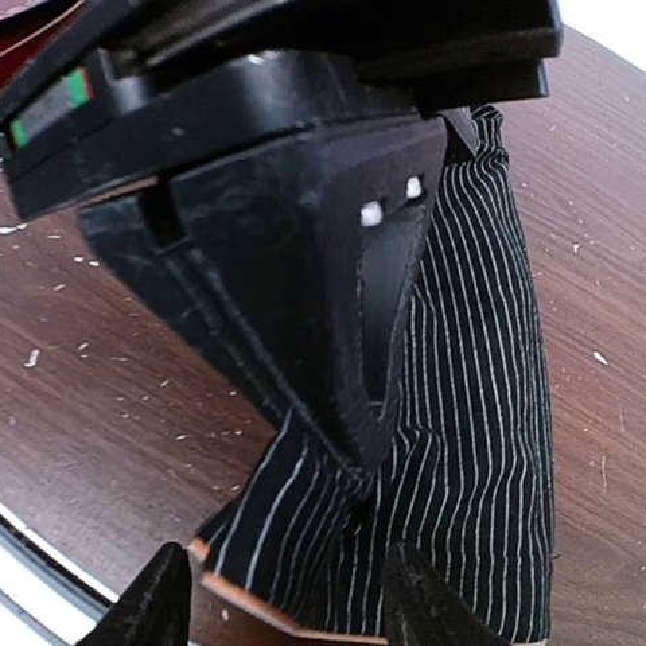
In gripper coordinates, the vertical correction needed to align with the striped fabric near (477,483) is 24 mm down.
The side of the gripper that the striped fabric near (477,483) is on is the right.
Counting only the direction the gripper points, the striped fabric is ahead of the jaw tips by 47 mm.
